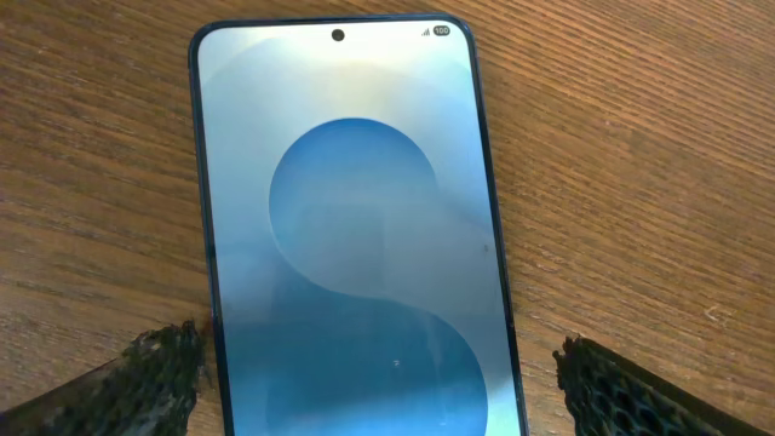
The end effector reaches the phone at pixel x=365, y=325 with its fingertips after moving 0.005 m to the left, 0.002 m up and 0.009 m forward.
